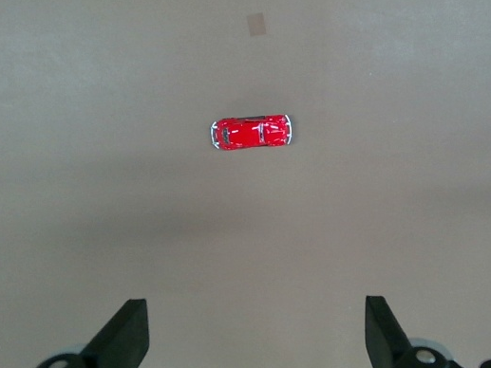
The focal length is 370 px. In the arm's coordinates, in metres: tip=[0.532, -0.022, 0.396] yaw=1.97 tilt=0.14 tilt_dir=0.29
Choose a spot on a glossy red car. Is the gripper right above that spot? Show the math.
Glossy red car: pixel (263, 130)
Going straight down, the gripper lands at: (278, 148)
Error right in the picture ≈ -0.021 m
Error up in the picture ≈ 0.030 m
Picture right, in the arm's axes = (cos(yaw), sin(yaw)) = (cos(1.97), sin(1.97)) = (-0.389, 0.921)
Picture up, in the arm's axes = (-sin(yaw), cos(yaw)) = (-0.921, -0.389)
Move = error right × picture right + error up × picture up = -0.021 × (-0.389, 0.921) + 0.030 × (-0.921, -0.389) = (-0.019, -0.031) m
New position = tip + move = (0.532, -0.022) + (-0.019, -0.031) = (0.513, -0.053) m
Length of the move = √((-0.019)² + (-0.031)²) = 0.036 m
Lined up (within 0.02 m)? 0.036 ≥ 0.02, so no
